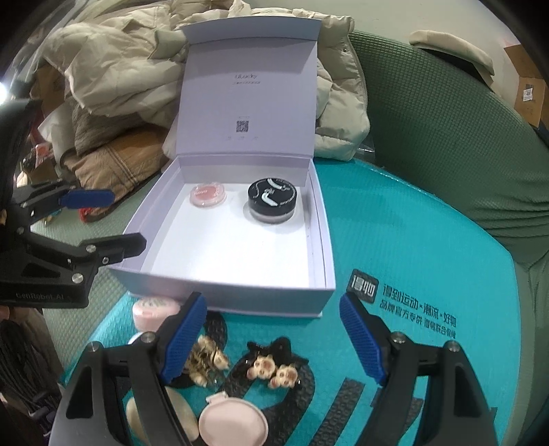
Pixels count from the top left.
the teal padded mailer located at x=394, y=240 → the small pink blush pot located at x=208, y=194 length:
0.291 m
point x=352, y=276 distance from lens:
0.240 m
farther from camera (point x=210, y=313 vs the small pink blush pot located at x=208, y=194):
the small pink blush pot located at x=208, y=194
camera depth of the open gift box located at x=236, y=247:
0.259 m
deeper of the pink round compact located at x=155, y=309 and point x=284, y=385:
the pink round compact located at x=155, y=309
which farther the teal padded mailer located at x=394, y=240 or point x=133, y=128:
point x=133, y=128
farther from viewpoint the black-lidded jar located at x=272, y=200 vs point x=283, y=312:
the black-lidded jar located at x=272, y=200
